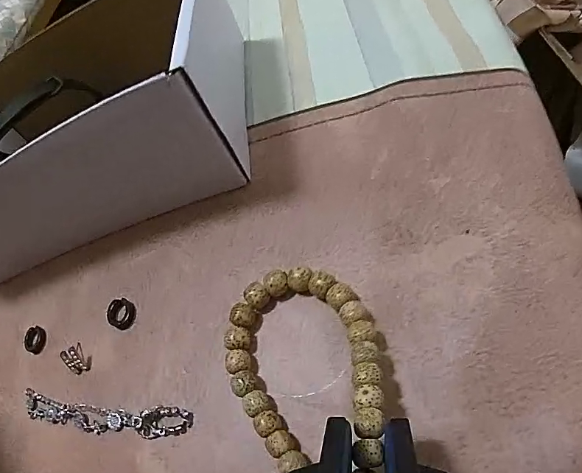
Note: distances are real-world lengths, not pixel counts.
The distance of the spot at <183, 91> from the spot at <376, 442> is about 12.9cm.
In camera coordinates, the spot at <441, 361> has a depth of 13.9cm.
The camera's distance to the spot at <301, 328> is greater than its distance to the spot at <376, 442> by 4.2cm.
Of the spot at <222, 439> and the spot at <271, 29>, the one sitting further away is the spot at <271, 29>.
Of the pair the spot at <183, 91> and the spot at <547, 387>, the one farther out is the spot at <183, 91>.
The vector from the spot at <441, 361> to the spot at <222, 439> has a length of 8.1cm.
